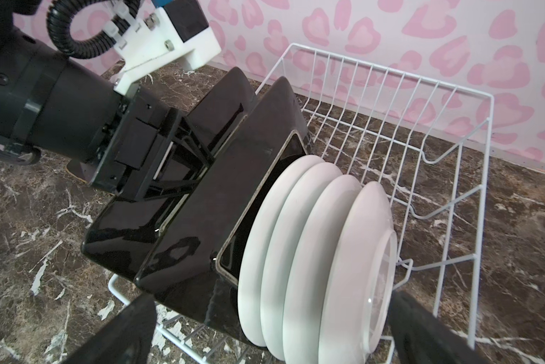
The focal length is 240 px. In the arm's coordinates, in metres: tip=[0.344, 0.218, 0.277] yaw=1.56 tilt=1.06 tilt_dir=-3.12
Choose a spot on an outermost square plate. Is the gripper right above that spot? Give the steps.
Outermost square plate: at (122, 227)
Where the gripper would land: (282, 331)
Offset right in the picture ≈ -0.115 m
Offset up in the picture ≈ 0.057 m
Picture right, in the arm's axes = (cos(yaw), sin(yaw)) = (cos(1.56), sin(1.56)) = (0.011, 1.000)
Picture up, in the arm's axes = (-sin(yaw), cos(yaw)) = (-1.000, 0.011)
Move = offset right * picture right + offset up * picture up = -0.115 * (0.011, 1.000) + 0.057 * (-1.000, 0.011) = (-0.058, -0.114) m
New position = tip + move = (0.344, 0.218) + (-0.058, -0.114) = (0.286, 0.104) m
Length of the move = sqrt((-0.058)^2 + (-0.114)^2) = 0.128 m
Lined up (within 0.02 m)? 0.128 >= 0.02, so no
